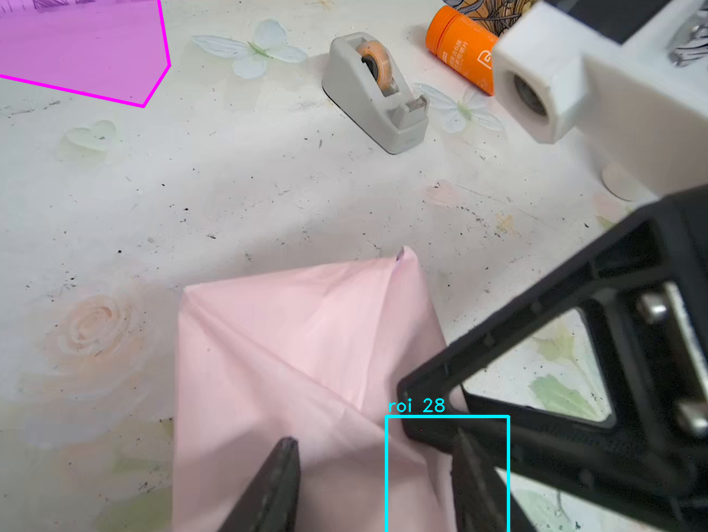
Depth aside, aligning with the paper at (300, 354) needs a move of 0.023m left and 0.011m up.
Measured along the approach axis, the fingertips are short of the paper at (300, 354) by 0.025m.
